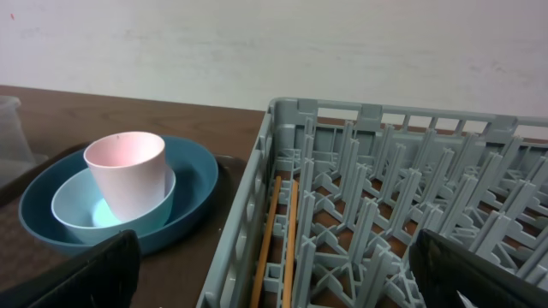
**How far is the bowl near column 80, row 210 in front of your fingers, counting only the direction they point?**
7.0 inches forward.

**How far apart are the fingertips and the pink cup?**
Around 10.9 inches to the pink cup.

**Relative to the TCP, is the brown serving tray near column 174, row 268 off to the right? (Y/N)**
N

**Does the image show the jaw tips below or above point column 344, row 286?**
The jaw tips appear above point column 344, row 286 in the image.

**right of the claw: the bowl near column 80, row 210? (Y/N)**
N

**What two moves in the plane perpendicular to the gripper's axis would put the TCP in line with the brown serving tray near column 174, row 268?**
Shift 3.8 inches left and 5.7 inches down.

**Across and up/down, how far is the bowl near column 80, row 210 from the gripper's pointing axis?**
Go 8.3 inches left and 4.4 inches down.

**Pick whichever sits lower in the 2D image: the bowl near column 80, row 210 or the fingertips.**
The fingertips are lower in the 2D image.

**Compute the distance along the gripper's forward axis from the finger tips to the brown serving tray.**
I'd say 5.0 inches.

